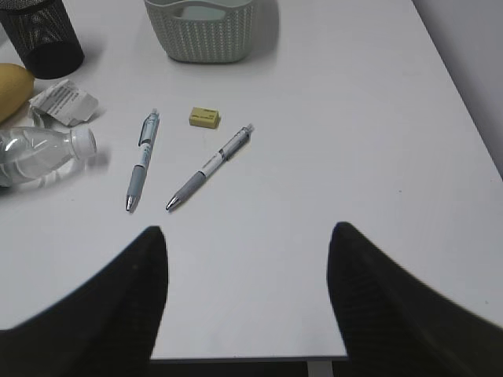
If you stood behind the lens, would the bottle at (32, 151) be on your right compared to the eraser?
A. yes
B. no
B.
Is it accurate to tell a viewer of this photo that the eraser sits on the right side of the bottle at (32, 151)?
A. no
B. yes
B.
